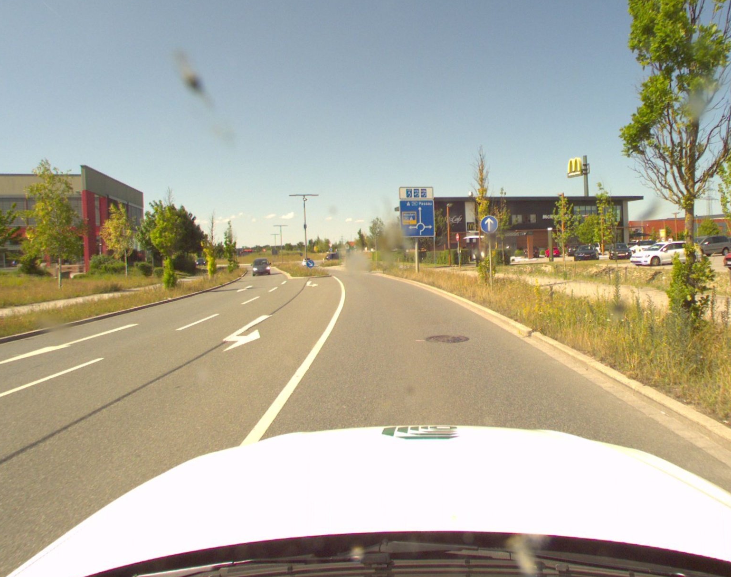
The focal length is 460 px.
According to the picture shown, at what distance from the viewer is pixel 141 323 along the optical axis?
1308 cm

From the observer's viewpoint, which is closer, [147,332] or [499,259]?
[147,332]

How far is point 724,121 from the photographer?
5448 millimetres

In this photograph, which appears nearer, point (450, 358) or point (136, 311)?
point (450, 358)

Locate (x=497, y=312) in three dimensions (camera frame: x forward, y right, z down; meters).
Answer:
(10.56, 3.10, 0.56)

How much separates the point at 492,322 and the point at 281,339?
437 cm

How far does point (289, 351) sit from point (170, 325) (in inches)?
221

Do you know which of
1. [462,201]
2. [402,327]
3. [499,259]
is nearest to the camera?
[402,327]

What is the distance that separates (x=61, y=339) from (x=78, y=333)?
70 centimetres

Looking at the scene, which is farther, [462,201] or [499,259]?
[462,201]

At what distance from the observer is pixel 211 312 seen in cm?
1456

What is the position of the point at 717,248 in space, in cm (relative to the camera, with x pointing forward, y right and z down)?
(3486, 2893, -316)

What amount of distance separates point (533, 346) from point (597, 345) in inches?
50.7

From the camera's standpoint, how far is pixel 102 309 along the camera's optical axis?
16.5m

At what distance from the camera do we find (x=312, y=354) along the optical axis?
290 inches

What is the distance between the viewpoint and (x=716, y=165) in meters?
5.47

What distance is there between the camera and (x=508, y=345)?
288 inches

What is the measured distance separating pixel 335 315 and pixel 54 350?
5.71m

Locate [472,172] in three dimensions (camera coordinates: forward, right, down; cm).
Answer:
(1686, 409, -431)

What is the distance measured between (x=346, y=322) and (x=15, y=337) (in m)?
7.65

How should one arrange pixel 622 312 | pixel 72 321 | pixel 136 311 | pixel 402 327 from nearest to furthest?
1. pixel 622 312
2. pixel 402 327
3. pixel 72 321
4. pixel 136 311

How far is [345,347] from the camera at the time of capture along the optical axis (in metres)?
7.83

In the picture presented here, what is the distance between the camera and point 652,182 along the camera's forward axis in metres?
5.86
